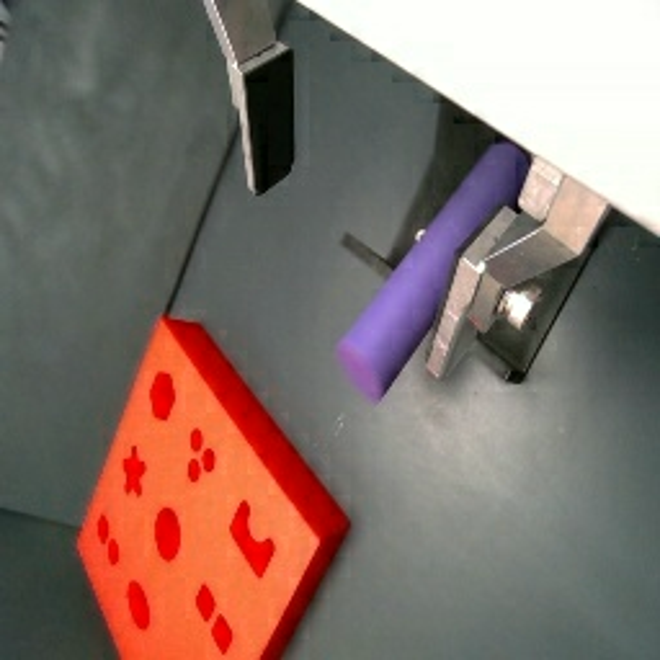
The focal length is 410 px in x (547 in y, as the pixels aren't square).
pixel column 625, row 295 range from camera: 24.5 cm
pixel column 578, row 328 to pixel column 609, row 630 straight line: 13.6 cm
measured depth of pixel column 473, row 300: 11.4 cm
